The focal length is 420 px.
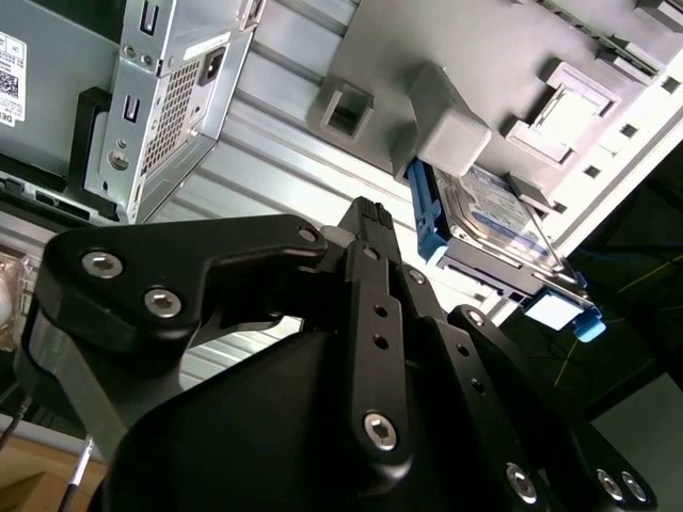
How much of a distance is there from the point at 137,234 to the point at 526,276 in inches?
8.25

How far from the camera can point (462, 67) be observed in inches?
12.36

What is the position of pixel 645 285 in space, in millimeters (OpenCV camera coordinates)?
(1009, 104, 1382)

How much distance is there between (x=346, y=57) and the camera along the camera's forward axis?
0.316 m

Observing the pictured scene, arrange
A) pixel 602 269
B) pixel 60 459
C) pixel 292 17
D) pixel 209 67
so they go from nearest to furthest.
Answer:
pixel 209 67 < pixel 292 17 < pixel 60 459 < pixel 602 269

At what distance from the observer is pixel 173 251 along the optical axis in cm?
8.5

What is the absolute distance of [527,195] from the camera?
13.01 inches

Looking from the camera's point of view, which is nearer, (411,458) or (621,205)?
(411,458)

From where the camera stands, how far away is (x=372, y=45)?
310 mm

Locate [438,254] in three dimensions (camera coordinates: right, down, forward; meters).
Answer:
(0.050, 0.000, 0.218)

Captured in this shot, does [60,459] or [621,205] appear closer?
[60,459]

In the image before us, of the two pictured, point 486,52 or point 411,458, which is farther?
point 486,52

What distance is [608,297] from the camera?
4.610ft

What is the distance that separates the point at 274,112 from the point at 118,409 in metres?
0.316

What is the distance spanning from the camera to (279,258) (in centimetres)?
10.5

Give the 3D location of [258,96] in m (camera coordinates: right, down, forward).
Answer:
(-0.066, -0.127, 0.340)

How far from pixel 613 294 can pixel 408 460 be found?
1.625m

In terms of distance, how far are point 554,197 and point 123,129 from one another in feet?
1.128

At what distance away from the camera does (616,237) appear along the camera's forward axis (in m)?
1.257

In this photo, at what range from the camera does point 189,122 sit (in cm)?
30.3

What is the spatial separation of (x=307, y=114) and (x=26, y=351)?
0.298 meters

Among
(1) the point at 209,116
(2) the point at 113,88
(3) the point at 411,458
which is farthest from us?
(1) the point at 209,116

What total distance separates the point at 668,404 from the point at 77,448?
1888 millimetres
